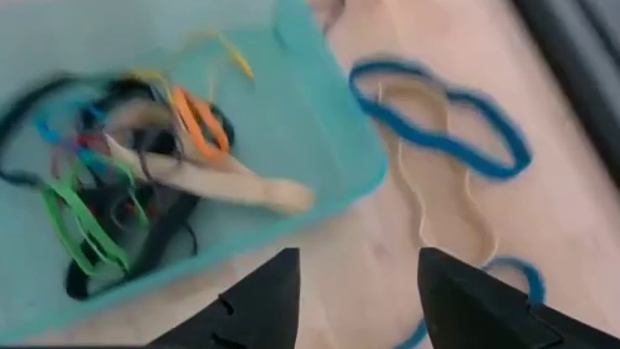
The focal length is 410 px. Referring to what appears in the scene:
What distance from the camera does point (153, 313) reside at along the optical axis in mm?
257

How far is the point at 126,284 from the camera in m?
0.25

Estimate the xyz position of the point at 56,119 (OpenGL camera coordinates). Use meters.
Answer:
(-0.178, 0.039, -0.291)

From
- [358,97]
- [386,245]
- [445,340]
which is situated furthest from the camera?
[358,97]

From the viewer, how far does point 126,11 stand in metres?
0.33

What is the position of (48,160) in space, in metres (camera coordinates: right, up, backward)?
(-0.180, 0.009, -0.284)

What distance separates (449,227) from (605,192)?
13.8cm

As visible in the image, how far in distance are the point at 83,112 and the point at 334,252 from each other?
0.660 ft

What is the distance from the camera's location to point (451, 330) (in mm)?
83

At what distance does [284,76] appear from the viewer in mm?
325

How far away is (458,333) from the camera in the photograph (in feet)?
0.26

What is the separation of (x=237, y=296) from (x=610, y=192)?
353 millimetres

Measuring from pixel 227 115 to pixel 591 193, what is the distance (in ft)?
0.96

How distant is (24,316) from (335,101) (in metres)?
0.25

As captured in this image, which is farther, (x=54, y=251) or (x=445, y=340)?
(x=54, y=251)

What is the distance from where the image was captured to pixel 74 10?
32.3 cm

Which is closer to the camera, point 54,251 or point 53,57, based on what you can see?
point 54,251

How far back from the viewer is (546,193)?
31.4cm

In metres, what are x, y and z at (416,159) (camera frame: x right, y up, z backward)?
(0.082, 0.011, -0.313)

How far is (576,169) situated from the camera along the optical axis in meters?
0.32

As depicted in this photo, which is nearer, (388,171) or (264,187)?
(264,187)

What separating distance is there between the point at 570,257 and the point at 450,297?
0.27 m

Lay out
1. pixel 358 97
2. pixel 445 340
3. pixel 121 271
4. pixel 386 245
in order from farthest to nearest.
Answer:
pixel 358 97
pixel 386 245
pixel 121 271
pixel 445 340
